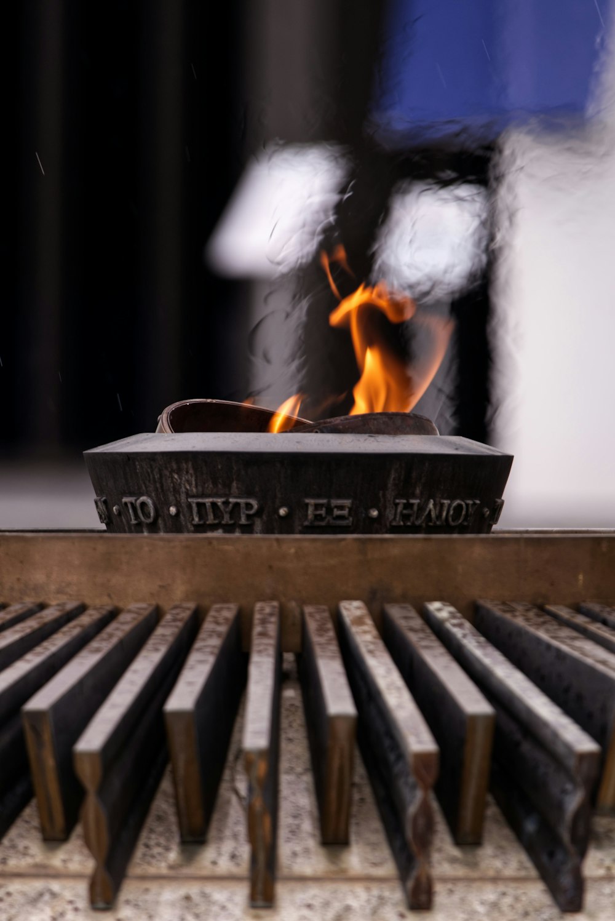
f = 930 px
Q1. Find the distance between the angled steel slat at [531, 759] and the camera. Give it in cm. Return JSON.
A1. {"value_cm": 100.1}

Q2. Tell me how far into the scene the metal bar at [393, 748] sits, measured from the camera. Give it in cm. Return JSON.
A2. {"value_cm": 99.4}

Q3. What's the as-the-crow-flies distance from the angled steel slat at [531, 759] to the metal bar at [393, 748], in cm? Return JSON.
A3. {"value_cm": 15.0}

